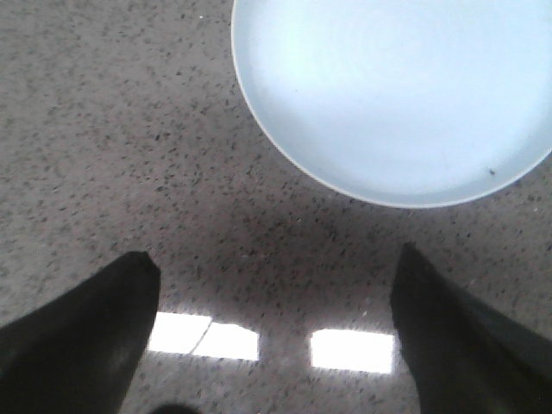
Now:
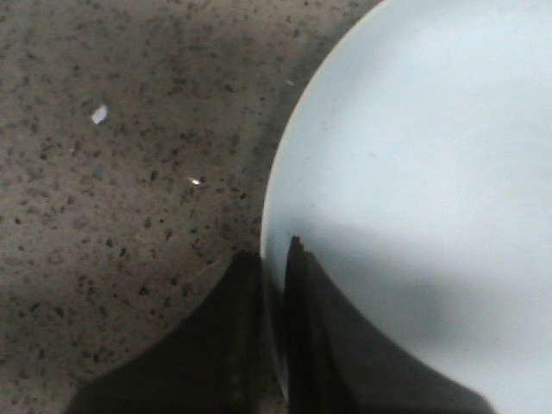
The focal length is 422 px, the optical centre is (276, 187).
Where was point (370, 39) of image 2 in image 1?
out of view
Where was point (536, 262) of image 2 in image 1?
[401, 50]
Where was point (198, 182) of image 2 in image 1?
[202, 16]
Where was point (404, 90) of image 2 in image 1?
out of view
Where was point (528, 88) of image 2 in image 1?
out of view
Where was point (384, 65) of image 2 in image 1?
out of view
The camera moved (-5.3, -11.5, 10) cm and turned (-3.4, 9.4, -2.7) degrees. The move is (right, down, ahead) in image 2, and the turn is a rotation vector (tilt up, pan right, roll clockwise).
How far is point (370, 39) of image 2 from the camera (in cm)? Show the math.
Same point in image 1: out of view, so can't triangulate
Depth ~ 13.9 cm
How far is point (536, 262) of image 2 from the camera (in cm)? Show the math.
Same point in image 1: (401, 50)
Lens distortion: small
With the camera's turn undone = (401, 50) rotated by (3.4, -9.4, 2.7) degrees = (337, 32)
Disparity in y = 32 - 262 = -230 px
Pixels from centre = 32 - 187 = -155 px
Depth = (focal length * move down - pixels from centre * move ahead) / disparity = (422 * (-11.5) - (-155) * 10) / (-230) = (-4853 - (-1550)) / (-230) = -3303 / (-230) = 14.4 cm
